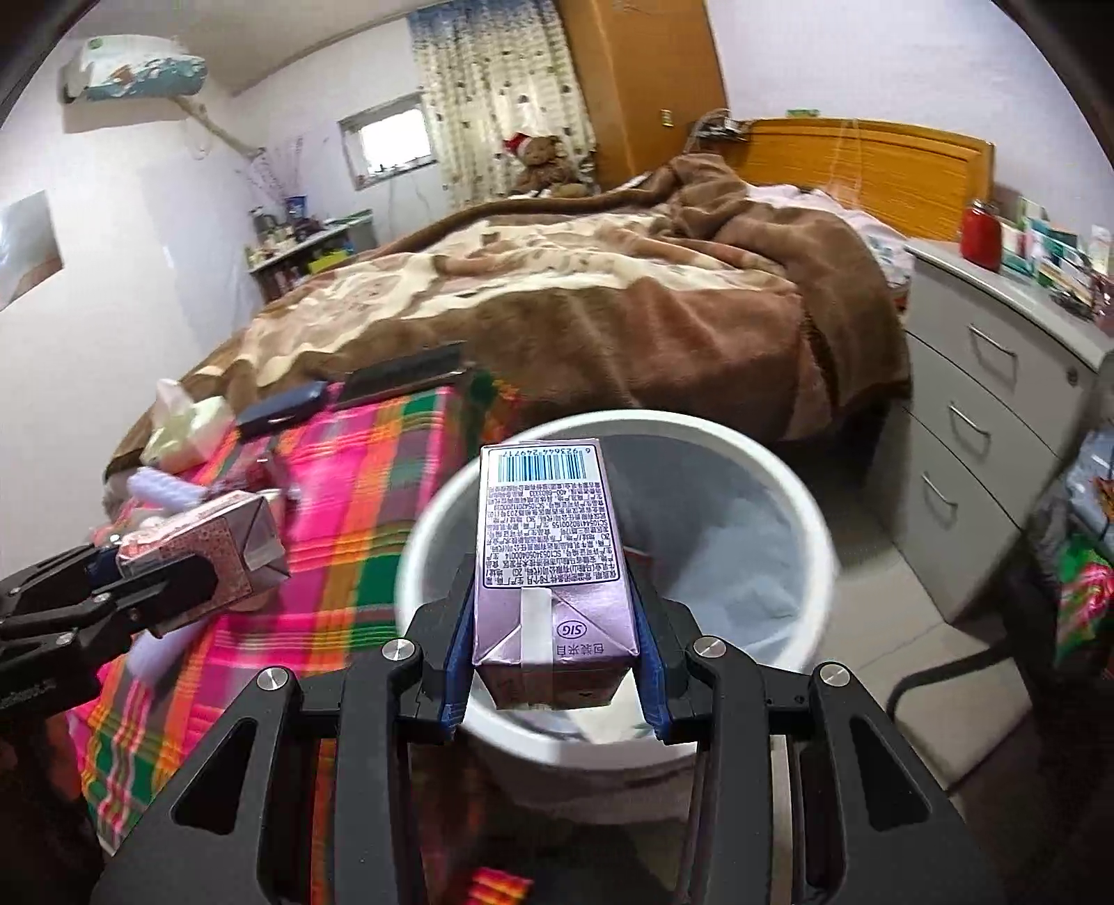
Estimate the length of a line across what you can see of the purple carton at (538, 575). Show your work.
Real span ≈ 3.6 cm
Edges: (476, 578), (626, 571)
Apparent span = √((626 - 476)² + (578 - 571)²) = 150 px
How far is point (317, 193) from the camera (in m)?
2.054
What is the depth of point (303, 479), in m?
0.343
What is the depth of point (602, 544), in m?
0.105
